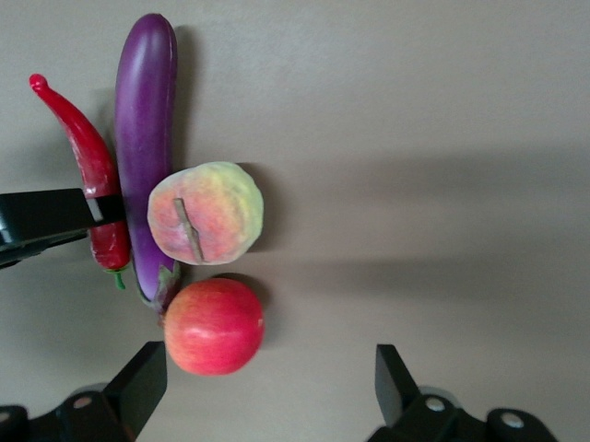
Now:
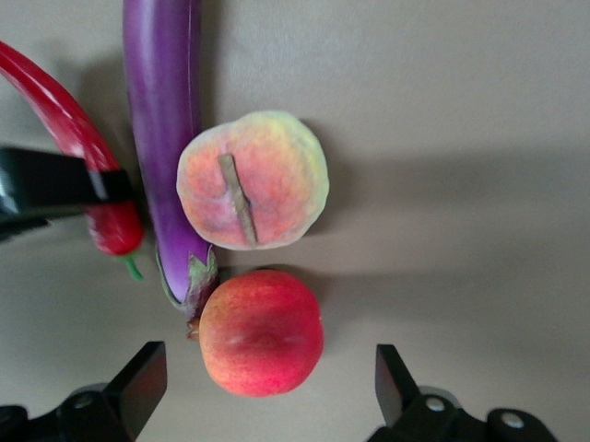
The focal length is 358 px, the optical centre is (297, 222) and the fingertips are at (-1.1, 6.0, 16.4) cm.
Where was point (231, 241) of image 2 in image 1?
[186, 258]
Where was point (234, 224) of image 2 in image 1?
[187, 246]
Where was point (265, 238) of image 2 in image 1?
[208, 257]
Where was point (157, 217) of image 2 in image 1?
[135, 236]
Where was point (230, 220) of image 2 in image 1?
[184, 243]
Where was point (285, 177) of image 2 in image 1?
[219, 216]
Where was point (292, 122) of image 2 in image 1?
[231, 173]
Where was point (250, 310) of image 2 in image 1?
[201, 309]
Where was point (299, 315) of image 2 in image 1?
[239, 315]
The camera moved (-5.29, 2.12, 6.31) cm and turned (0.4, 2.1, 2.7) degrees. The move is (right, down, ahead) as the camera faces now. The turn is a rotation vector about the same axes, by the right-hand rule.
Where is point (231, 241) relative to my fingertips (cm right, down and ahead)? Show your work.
Match in image 1: (186, 258)
Lens distortion: small
Without the rotation = (186, 258) rotated by (-0.4, -2.1, -2.7) degrees = (173, 267)
Parallax in x = 173 - 231 = -58 px
Pixels from centre = 173 - 297 = -124 px
Depth = (focal length × move right - pixels from centre × move ahead) / parallax = (358 × (-5.29) - (-124) × 6.31) / (-58) = (-1893.82 - (-782.44)) / (-58) = -1111.38 / (-58) = 19.2 cm
Right of the camera = (x - centre x) × depth / focal length = (231 - 297) × 19.2 / 358 = -3.5 cm
Down from the camera = (y - centre y) × depth / focal length = (241 - 222) × 19.2 / 358 = 1.0 cm
Offset = (right, down, depth) - fingertips = (-3.5, 1.0, 19.2) - (-1.1, 6.0, 16.4) = (-2.4, -5.0, 2.8) cm
Is that point where the fingertips would close? no
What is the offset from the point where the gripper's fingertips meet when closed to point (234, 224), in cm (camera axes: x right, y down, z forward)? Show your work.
Match in image 1: (187, 246)
Lens distortion: small
Without the rotation = (187, 246) rotated by (-0.4, -2.1, -2.7) degrees = (174, 254)
Parallax in x = 174 - 234 = -60 px
Pixels from centre = 174 - 297 = -123 px
Depth = (focal length × move right - pixels from centre × move ahead) / parallax = (358 × (-5.29) - (-123) × 6.31) / (-60) = (-1893.82 - (-776.13)) / (-60) = -1117.69 / (-60) = 18.6 cm
Right of the camera = (x - centre x) × depth / focal length = (234 - 297) × 18.6 / 358 = -3.3 cm
Down from the camera = (y - centre y) × depth / focal length = (224 - 222) × 18.6 / 358 = 0.1 cm
Offset = (right, down, depth) - fingertips = (-3.3, 0.1, 18.6) - (-1.1, 6.0, 16.4) = (-2.2, -5.9, 2.2) cm
Is that point where the fingertips would close? no
